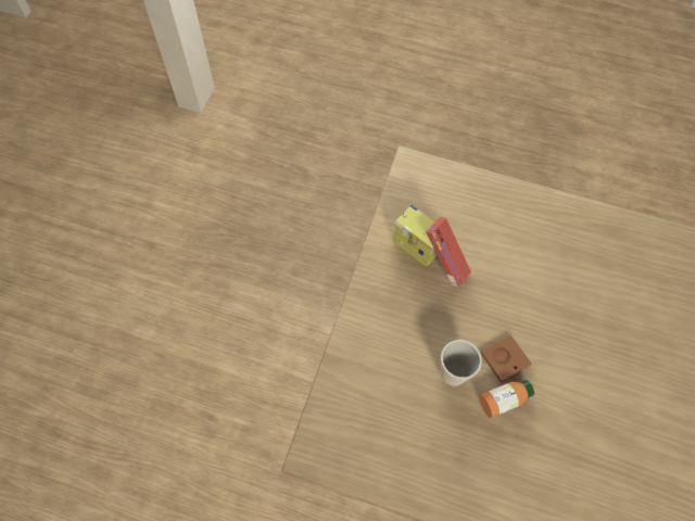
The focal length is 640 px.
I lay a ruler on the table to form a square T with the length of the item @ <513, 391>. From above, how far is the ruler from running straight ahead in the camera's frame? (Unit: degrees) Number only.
23

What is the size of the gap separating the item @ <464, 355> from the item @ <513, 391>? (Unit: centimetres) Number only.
3.4

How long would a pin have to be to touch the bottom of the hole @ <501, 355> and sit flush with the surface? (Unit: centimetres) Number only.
0.6

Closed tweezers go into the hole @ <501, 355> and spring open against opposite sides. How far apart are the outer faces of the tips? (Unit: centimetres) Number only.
3.2

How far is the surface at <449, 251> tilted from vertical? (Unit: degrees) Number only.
36

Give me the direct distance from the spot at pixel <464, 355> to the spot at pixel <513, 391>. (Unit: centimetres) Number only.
10.2

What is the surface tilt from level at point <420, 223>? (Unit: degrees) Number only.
0

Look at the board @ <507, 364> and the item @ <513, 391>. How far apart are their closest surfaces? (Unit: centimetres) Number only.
1.1

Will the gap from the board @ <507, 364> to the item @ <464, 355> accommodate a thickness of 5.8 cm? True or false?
False.

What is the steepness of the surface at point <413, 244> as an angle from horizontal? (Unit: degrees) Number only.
90

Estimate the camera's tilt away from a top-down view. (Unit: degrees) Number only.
26

